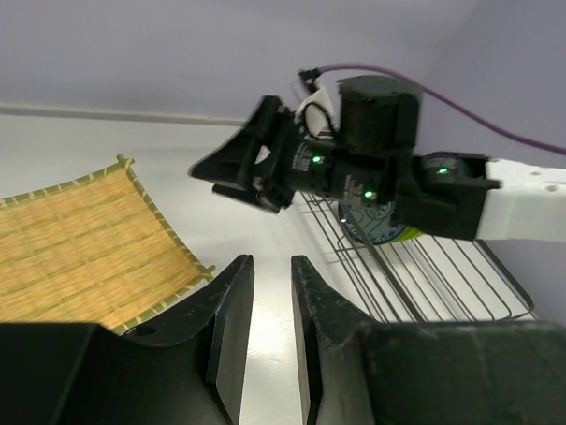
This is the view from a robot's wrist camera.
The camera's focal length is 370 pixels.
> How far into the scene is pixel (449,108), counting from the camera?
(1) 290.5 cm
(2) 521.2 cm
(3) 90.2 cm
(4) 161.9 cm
(3)
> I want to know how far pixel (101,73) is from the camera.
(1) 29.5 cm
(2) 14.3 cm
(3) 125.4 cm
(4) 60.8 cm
(4)
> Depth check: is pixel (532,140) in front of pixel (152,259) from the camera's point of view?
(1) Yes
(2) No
(2)
